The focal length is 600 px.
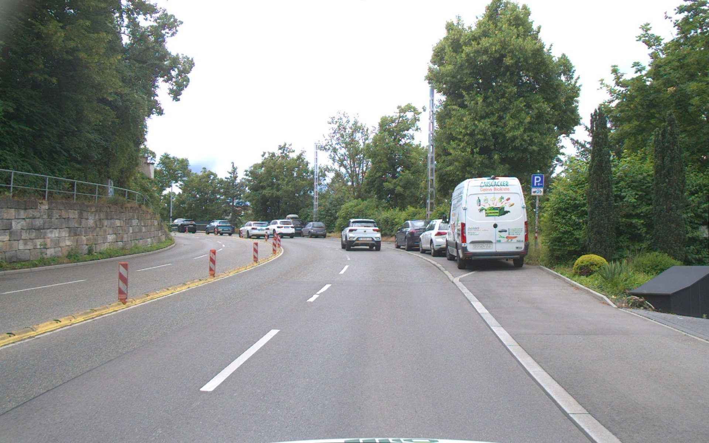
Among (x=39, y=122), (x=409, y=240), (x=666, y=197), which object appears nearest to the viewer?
(x=666, y=197)

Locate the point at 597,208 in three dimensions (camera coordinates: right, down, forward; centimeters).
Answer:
(589, -23, 1482)

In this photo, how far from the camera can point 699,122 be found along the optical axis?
18.1 metres

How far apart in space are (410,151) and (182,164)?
2043cm

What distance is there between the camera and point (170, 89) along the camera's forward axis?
102 ft

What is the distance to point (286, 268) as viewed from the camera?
19009 mm

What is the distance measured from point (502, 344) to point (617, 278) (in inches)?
216

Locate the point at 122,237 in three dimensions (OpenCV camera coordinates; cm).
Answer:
(-1040, 84, 2608)

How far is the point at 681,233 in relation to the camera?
14.5 m

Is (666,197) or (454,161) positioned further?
(454,161)

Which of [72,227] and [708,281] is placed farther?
[72,227]

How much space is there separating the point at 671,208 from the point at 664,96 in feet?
19.2

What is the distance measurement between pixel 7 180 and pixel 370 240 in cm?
1565

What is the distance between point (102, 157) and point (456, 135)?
60.6 ft

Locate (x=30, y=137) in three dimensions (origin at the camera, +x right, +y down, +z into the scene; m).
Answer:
(-11.71, -2.72, 21.20)

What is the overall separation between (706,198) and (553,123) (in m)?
22.2

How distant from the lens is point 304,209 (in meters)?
62.6

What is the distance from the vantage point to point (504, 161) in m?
36.7

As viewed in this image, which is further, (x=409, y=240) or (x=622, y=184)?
(x=409, y=240)

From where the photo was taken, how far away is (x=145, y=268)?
1916 cm

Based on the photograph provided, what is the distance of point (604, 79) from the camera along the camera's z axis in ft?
62.8

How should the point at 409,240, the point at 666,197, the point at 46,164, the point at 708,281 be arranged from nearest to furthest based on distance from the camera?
the point at 708,281 < the point at 666,197 < the point at 46,164 < the point at 409,240

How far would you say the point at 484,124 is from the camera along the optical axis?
3320 cm
